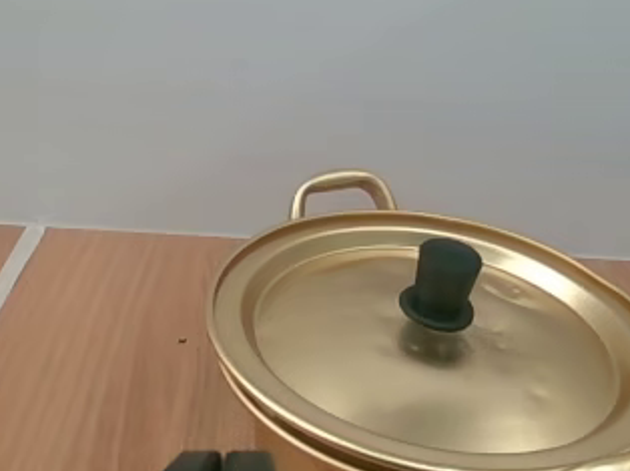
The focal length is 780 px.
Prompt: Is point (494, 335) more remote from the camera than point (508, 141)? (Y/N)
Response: N

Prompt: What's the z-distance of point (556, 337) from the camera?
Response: About 28.9 cm

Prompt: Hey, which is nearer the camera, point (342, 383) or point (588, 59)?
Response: Point (342, 383)

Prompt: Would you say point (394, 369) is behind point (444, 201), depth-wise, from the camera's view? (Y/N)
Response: N

